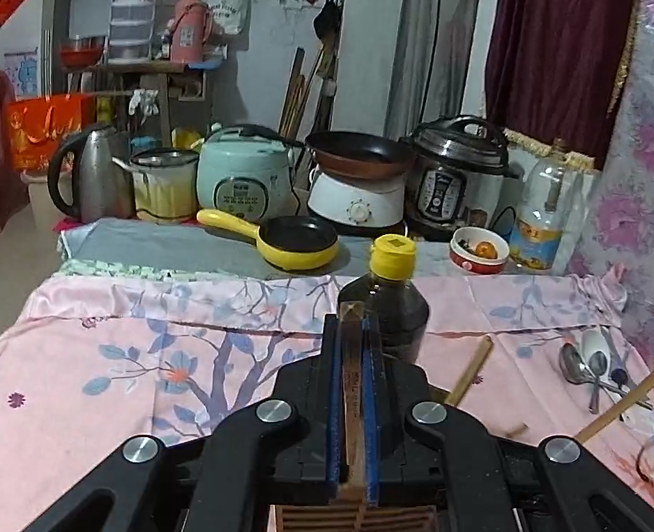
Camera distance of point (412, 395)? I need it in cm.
8.9 centimeters

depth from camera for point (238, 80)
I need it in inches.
88.6 inches

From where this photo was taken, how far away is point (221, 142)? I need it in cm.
90.6 centimeters

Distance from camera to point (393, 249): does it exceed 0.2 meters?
yep

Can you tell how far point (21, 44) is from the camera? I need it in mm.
1623 millimeters

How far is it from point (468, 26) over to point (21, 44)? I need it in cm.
250.6 centimeters

